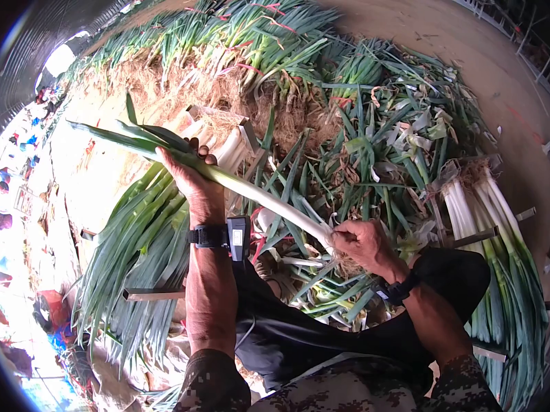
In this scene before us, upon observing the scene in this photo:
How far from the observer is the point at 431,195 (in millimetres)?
603

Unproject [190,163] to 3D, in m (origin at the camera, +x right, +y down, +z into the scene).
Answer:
(-0.148, -0.074, 0.343)

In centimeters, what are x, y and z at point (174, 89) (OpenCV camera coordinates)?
(-70.0, -79.3, 117.0)

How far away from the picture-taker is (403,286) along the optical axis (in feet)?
0.911

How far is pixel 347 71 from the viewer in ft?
3.094

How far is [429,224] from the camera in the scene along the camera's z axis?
618 millimetres

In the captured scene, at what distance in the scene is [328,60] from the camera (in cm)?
101.1

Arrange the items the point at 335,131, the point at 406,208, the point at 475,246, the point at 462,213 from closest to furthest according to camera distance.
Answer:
the point at 475,246 < the point at 462,213 < the point at 406,208 < the point at 335,131

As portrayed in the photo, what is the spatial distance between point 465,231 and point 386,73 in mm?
1045

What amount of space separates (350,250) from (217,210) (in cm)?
22.5

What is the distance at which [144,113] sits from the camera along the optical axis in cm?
133.4

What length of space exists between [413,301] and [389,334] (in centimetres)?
16.9

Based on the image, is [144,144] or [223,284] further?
[144,144]

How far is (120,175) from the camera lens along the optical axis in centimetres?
119.0

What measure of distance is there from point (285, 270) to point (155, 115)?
1.377 metres

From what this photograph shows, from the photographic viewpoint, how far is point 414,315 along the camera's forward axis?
0.260m

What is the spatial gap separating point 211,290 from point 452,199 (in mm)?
747

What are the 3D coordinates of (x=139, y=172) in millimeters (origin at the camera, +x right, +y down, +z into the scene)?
(-874, -210, 1138)

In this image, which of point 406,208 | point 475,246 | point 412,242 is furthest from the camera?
point 406,208

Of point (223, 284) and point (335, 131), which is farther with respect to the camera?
point (335, 131)

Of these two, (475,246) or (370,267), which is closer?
(370,267)

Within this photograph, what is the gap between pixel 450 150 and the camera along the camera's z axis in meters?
0.723

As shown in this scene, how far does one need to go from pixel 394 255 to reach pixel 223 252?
27.6 centimetres
